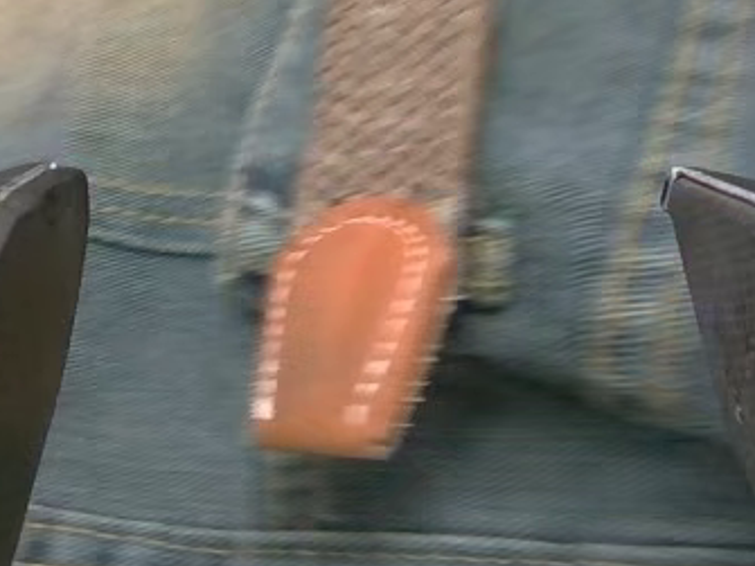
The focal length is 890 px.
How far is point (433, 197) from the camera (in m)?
0.125
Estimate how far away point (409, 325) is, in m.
0.116
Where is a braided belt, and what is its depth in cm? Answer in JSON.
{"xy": [406, 32], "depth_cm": 14.1}
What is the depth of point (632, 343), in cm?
11.3
